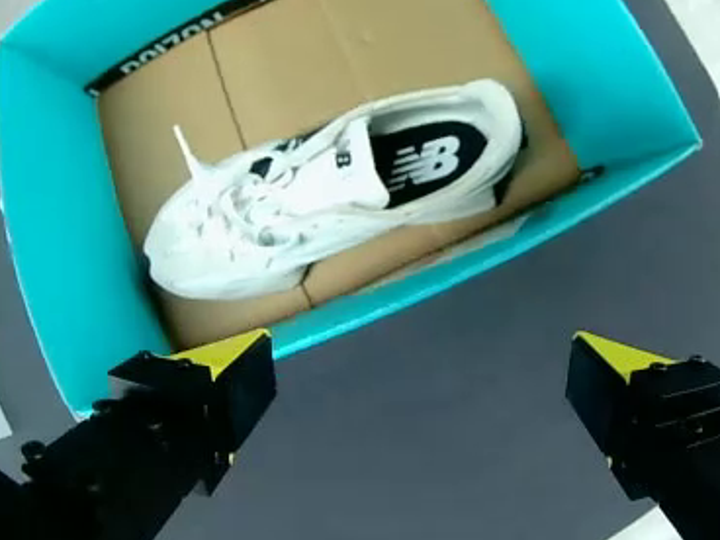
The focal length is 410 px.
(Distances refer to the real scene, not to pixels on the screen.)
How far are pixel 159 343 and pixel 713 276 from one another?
53.5cm

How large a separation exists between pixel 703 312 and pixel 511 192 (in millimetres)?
256

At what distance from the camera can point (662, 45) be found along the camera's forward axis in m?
0.302

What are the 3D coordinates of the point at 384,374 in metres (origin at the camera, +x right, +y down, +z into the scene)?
(0.018, 0.089, 0.343)

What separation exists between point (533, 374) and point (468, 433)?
0.077 metres

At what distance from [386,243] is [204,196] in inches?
5.73

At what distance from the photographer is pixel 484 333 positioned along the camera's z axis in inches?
13.21

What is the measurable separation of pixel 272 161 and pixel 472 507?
35.4 centimetres

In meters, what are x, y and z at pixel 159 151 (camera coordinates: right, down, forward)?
(-0.187, -0.098, 0.338)

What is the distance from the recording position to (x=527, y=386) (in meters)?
0.337

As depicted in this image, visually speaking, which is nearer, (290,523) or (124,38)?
(124,38)

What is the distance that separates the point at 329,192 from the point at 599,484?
393 mm

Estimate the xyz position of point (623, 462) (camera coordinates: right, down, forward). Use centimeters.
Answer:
(5.4, 4.6, 7.1)

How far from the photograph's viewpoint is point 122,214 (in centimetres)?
34.1

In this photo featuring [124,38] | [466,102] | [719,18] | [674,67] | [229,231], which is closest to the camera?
[466,102]

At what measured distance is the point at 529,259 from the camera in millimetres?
329

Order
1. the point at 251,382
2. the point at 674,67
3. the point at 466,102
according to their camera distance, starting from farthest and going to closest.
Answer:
the point at 674,67 → the point at 466,102 → the point at 251,382

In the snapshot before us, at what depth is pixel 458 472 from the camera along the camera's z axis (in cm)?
34.6

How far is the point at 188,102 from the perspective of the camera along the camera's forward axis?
33.4 cm

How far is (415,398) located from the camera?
0.343 m

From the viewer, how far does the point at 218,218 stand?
0.254 metres

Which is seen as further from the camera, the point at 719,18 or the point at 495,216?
the point at 719,18
